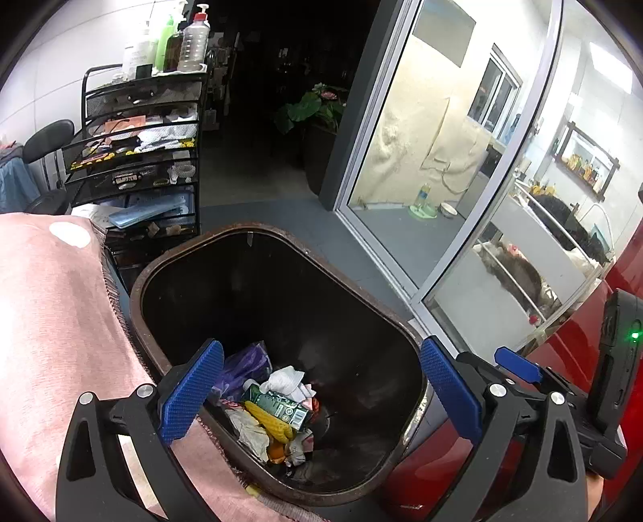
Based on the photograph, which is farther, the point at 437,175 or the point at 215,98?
the point at 215,98

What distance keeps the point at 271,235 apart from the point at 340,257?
1.03 meters

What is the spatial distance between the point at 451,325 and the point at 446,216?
139.3 cm

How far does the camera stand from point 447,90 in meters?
1.18

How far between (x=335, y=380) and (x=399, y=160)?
1.54m

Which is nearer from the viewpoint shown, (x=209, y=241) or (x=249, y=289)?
(x=209, y=241)

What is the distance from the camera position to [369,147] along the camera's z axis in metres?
1.32

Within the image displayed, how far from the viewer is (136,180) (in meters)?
0.38

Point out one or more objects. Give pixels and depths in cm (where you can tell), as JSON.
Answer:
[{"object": "brown trash bin", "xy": [257, 237], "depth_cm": 30.9}, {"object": "pink cloth", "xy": [52, 305]}]

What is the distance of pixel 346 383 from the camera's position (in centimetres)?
35.0

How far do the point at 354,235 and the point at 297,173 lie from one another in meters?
0.89

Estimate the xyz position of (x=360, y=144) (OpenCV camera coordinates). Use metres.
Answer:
(0.220, -0.724, 1.287)

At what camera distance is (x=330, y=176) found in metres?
1.53

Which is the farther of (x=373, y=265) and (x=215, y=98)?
(x=215, y=98)

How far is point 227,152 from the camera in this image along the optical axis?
81.81 inches

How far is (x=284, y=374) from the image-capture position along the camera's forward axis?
15.72 inches

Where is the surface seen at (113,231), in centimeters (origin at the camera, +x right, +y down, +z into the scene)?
(-47.8, -8.8, 40.7)

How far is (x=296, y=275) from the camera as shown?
1.029 ft
